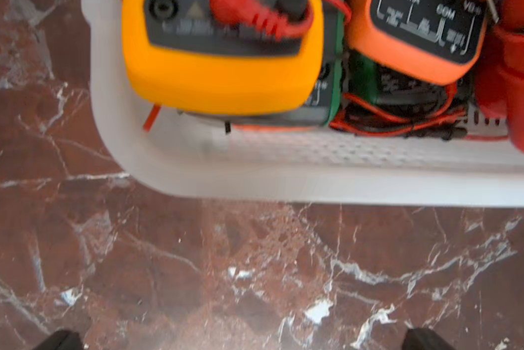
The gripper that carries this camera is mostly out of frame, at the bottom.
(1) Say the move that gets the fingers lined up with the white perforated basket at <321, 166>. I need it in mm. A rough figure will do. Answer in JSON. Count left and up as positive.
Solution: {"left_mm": -34, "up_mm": 20}
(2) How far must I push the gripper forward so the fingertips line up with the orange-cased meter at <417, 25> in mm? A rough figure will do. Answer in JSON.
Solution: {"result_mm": 122}
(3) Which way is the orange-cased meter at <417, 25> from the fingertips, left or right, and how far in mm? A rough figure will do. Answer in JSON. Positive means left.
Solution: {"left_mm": -92}
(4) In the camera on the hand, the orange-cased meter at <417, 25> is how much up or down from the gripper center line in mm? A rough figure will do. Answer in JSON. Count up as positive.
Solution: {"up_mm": 67}
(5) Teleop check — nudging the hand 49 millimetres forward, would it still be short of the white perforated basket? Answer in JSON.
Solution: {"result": true}
